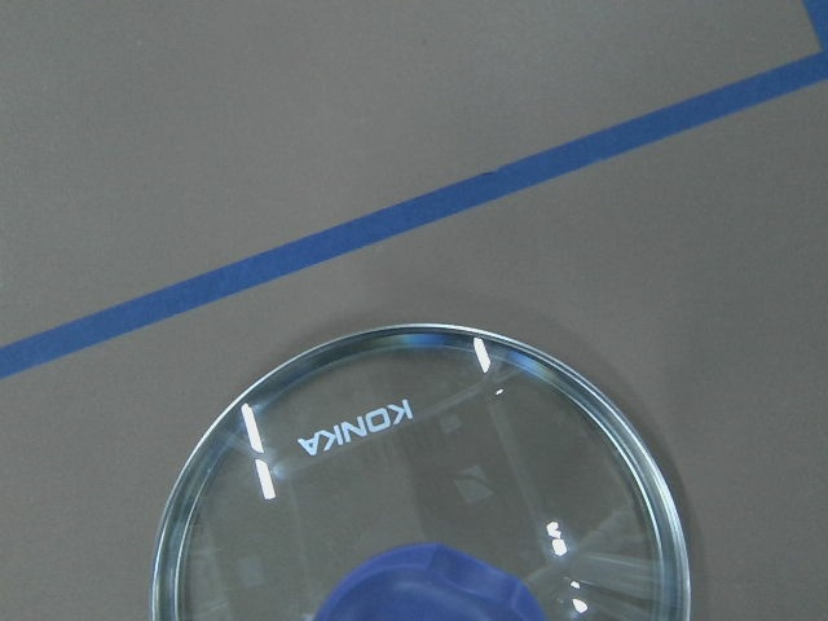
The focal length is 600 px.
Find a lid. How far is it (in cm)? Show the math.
Location: (435, 472)
Edges: (183, 472), (659, 472)
Span in the image = 659 - 183 = 476 px
Physical span ≈ 16.0 cm
Depth = focal length × physical span / span in the image = 600 × 16.0 / 476 = 20.2 cm
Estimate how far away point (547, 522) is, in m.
0.206
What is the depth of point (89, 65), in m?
0.209
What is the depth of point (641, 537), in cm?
20.4
